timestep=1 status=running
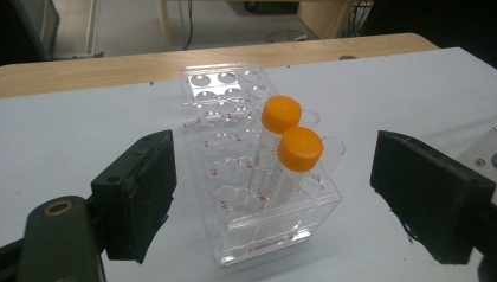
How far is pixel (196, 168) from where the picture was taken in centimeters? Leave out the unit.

25.0

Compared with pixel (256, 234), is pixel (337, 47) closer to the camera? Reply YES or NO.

NO.

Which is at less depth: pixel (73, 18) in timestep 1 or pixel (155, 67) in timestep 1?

pixel (155, 67) in timestep 1

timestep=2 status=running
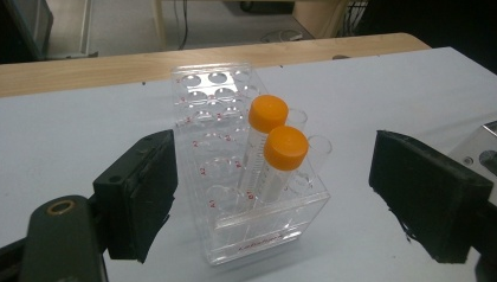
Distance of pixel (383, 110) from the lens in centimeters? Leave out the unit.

35.4

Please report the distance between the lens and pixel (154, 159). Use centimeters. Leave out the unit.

7.7

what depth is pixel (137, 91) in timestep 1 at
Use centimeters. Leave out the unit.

31.2

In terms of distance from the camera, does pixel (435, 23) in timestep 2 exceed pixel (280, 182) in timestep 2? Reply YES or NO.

YES.

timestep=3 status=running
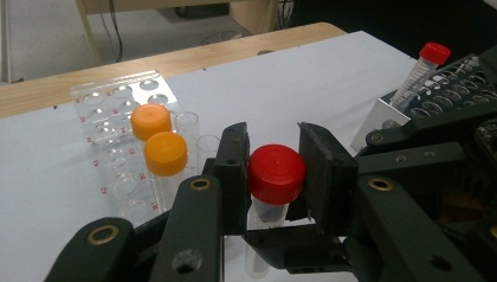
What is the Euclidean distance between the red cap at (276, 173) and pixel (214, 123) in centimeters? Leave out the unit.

22.9

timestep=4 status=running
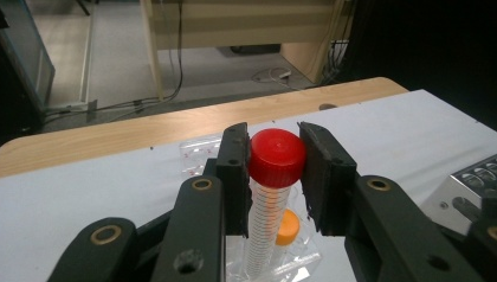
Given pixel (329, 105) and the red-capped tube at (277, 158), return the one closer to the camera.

red-capped tube at (277, 158)

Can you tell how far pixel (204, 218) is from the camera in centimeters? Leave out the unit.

6.0

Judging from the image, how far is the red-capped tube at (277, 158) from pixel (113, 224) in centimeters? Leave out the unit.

5.8

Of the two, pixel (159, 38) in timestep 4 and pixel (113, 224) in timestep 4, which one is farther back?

pixel (159, 38) in timestep 4

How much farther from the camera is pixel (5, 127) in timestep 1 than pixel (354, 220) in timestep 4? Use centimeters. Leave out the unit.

17.6

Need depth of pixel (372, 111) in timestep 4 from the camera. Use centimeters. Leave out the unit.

49.4

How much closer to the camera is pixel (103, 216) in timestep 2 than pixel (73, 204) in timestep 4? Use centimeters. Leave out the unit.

22.1

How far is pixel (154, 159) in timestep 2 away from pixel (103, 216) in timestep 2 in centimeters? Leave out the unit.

2.0

